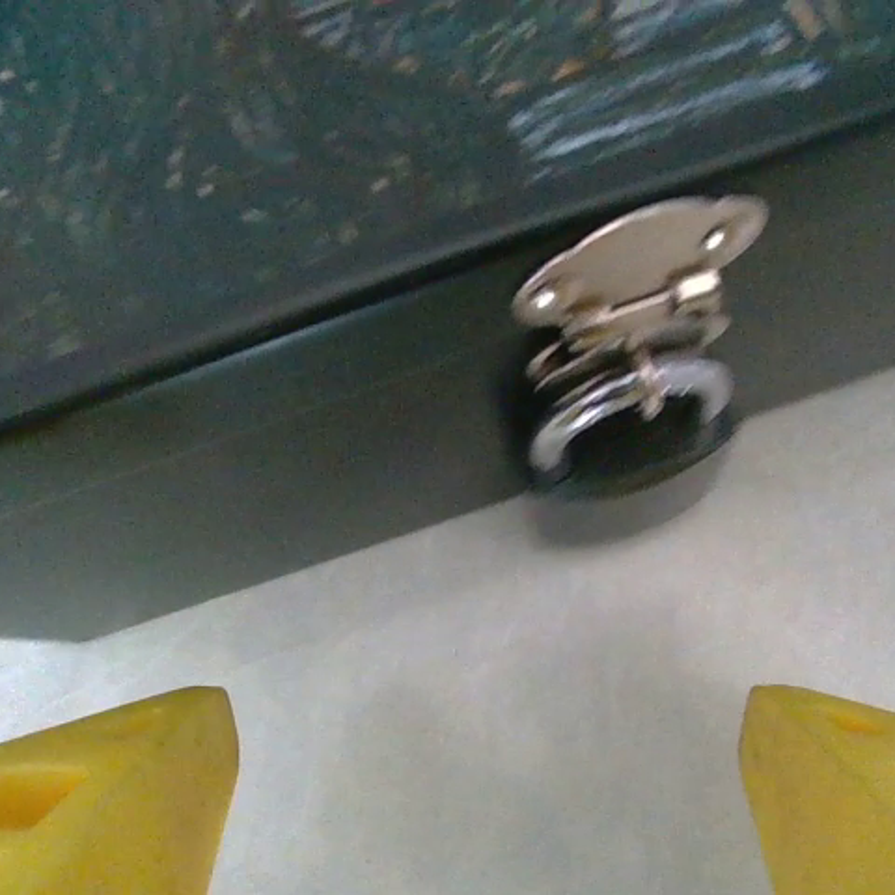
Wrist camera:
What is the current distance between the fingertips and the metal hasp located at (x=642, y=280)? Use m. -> 0.058
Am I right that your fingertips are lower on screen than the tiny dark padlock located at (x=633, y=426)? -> yes
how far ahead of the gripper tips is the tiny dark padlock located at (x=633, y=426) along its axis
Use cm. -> 1.6
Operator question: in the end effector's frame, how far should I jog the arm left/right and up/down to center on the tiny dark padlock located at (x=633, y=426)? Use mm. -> right: 18; up: 35
